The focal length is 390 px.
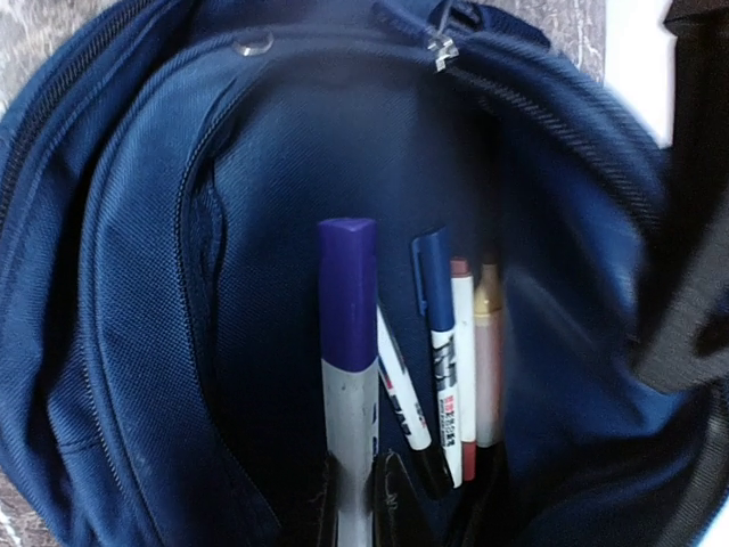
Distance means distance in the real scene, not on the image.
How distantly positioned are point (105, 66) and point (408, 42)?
9.5cm

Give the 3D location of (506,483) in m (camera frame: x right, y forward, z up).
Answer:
(0.075, 0.164, -0.104)

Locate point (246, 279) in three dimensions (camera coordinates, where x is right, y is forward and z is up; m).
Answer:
(-0.034, 0.120, -0.002)

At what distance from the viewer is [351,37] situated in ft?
0.382

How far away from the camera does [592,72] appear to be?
0.387m

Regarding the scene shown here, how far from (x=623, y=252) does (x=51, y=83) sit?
0.450 ft

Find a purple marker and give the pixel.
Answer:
(347,343)

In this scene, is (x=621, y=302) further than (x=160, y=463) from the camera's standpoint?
No

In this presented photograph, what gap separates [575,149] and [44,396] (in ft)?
0.484

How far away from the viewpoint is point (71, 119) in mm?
77

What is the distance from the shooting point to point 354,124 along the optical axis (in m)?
0.126

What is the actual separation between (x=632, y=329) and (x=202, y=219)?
0.115 meters

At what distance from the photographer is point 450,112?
134 millimetres

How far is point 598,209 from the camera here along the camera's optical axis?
7.0 cm

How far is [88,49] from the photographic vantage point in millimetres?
74

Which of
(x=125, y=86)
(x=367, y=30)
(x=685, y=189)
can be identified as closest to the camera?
(x=685, y=189)

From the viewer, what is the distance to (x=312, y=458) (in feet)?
0.425

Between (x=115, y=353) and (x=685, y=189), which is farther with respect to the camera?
(x=115, y=353)
